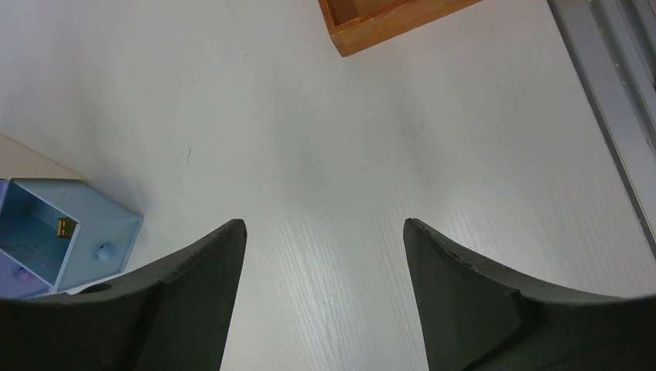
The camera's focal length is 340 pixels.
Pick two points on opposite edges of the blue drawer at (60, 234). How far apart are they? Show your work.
Physical span ≈ 10.5 cm
Endpoints: (36, 277), (88, 187)
Span in the image = √((88 − 36)² + (277 − 187)²) = 104 px
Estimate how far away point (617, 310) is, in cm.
4.2
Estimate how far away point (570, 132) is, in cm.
26.6
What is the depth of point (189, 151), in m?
0.361
